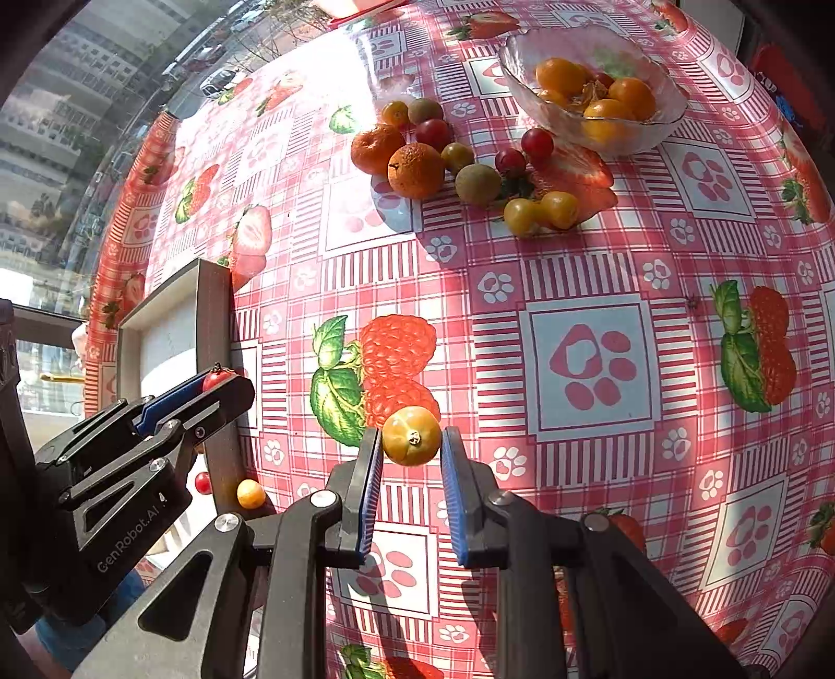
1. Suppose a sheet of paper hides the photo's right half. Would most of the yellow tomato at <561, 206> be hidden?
yes
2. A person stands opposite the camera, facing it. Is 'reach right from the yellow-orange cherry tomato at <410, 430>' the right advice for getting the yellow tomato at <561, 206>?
no
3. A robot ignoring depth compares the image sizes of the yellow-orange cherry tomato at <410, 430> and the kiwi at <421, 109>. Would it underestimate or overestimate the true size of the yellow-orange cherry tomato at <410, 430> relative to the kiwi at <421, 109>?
overestimate
